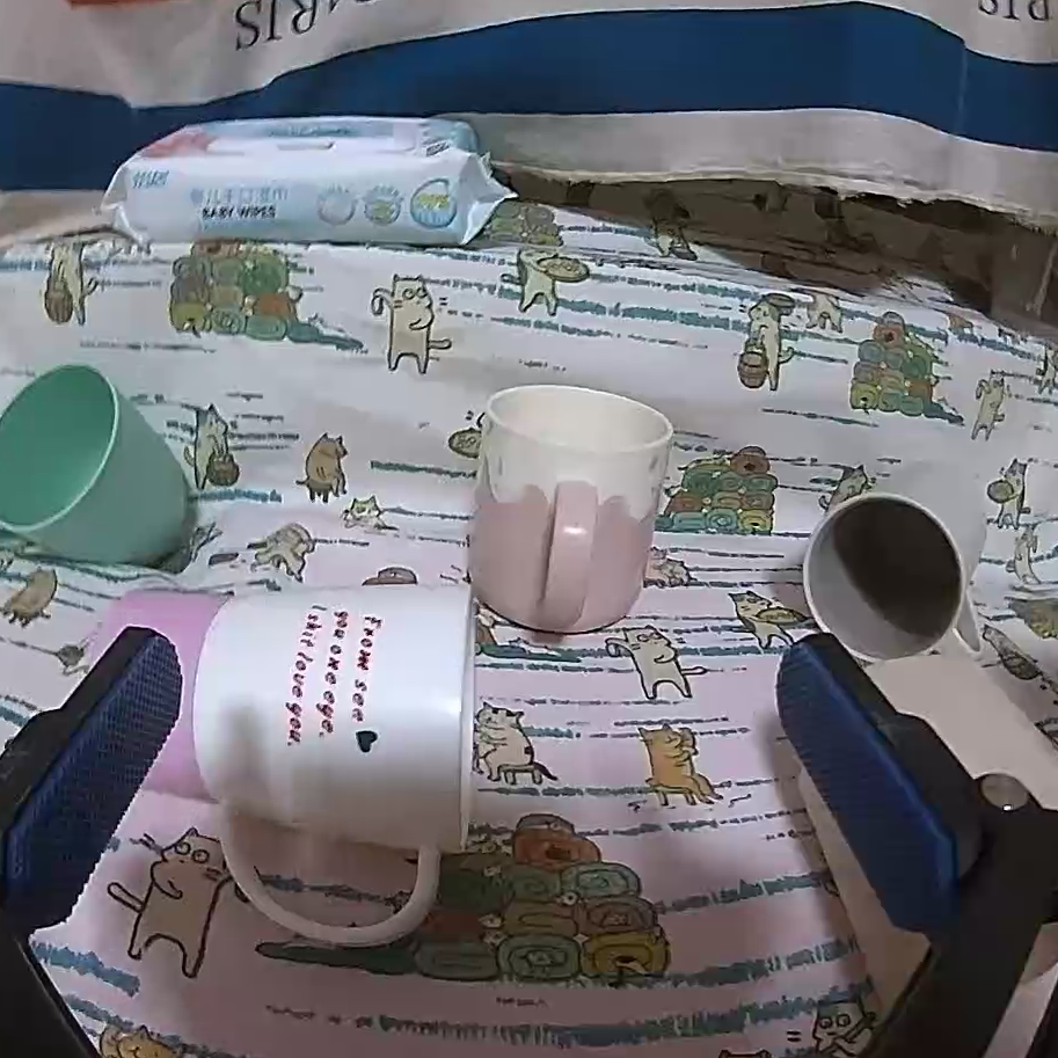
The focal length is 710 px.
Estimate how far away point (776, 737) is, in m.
0.242
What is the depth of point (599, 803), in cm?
21.0
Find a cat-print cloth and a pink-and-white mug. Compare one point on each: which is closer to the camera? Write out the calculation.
Cat-print cloth: pixel (635, 954), depth ≈ 15.3 cm
Pink-and-white mug: pixel (570, 462), depth ≈ 27.3 cm
Comparison: 15.3 < 27.3
Answer: cat-print cloth
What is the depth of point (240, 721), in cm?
16.2
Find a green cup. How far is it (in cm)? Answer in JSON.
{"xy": [43, 457], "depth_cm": 32.2}
